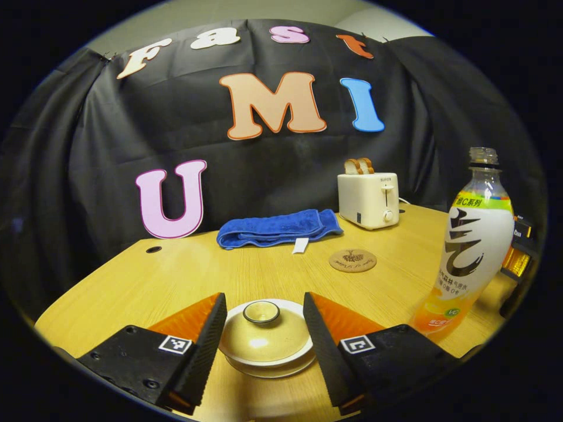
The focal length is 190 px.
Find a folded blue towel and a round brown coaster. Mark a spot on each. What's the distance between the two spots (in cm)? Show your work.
Folded blue towel: pixel (277, 228), depth: about 49.4 cm
Round brown coaster: pixel (352, 261), depth: about 31.7 cm
Difference across the image: about 14.5 cm
Depth difference = 49.4 - 31.7 = 17.7 cm
Total distance = sqrt(difference across the image^2 + depth difference^2) = sqrt(14.5^2 + 17.7^2) = 22.9 cm
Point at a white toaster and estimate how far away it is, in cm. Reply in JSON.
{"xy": [368, 199], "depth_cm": 41.7}
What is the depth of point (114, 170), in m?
0.495
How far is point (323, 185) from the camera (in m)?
0.588
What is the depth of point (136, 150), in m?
0.505
